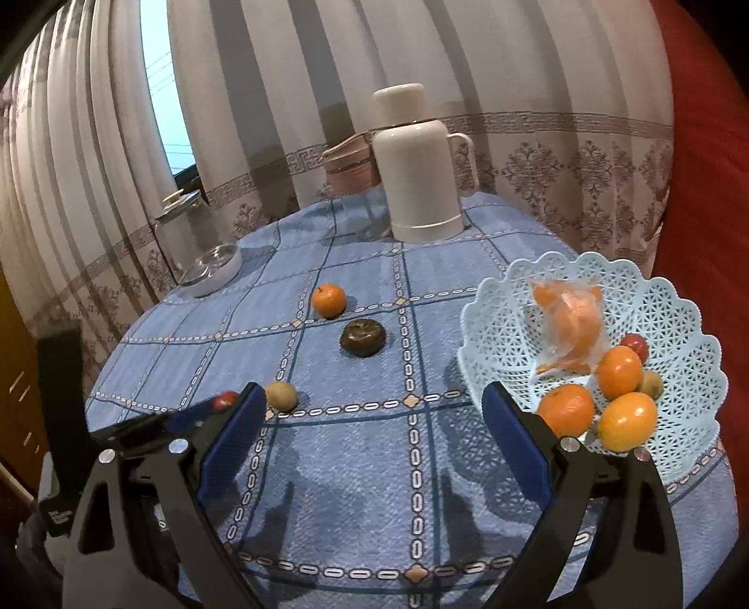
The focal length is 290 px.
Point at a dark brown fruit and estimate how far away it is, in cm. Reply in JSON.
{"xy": [363, 337], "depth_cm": 26.2}
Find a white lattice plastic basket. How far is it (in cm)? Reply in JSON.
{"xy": [500, 324], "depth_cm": 21.5}
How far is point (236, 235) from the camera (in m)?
0.644
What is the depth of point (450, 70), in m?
0.467
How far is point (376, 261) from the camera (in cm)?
40.6
